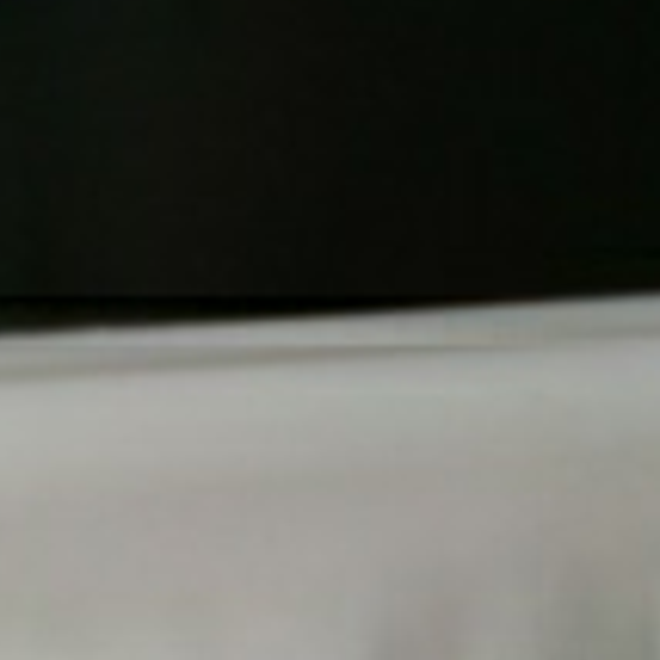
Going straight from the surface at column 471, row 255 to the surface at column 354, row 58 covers 23 mm.
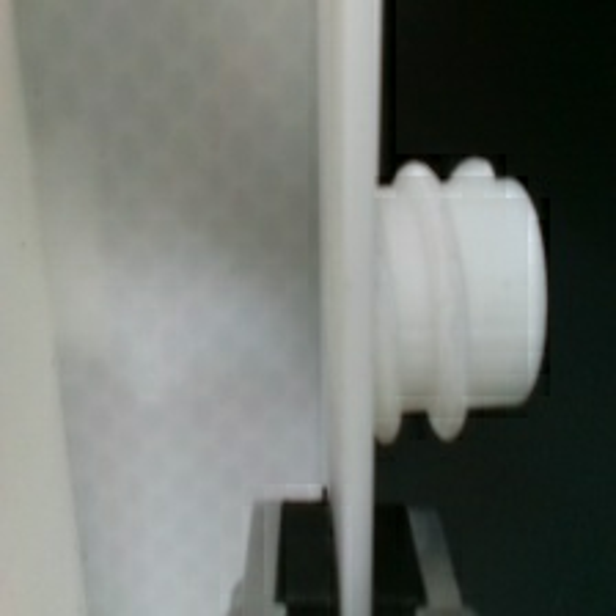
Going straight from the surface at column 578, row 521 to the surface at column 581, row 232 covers 47 mm.
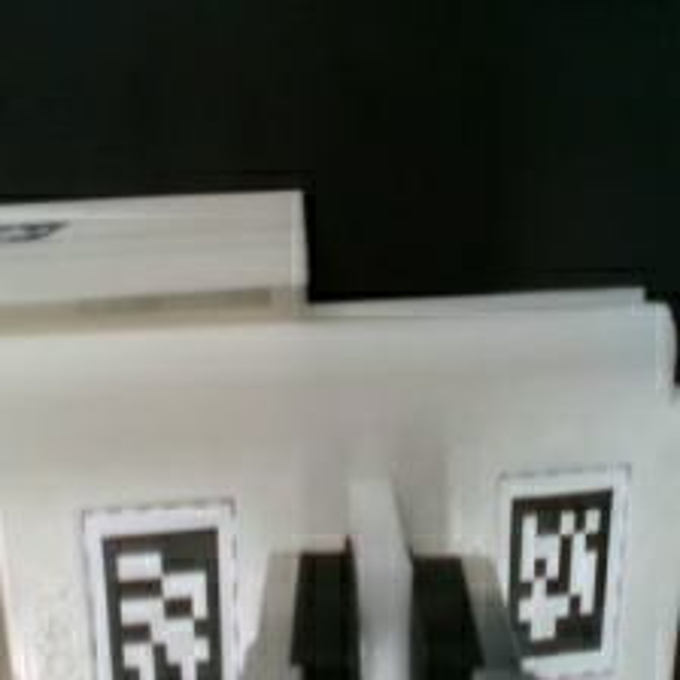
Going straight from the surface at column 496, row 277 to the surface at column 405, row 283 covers 27 mm.
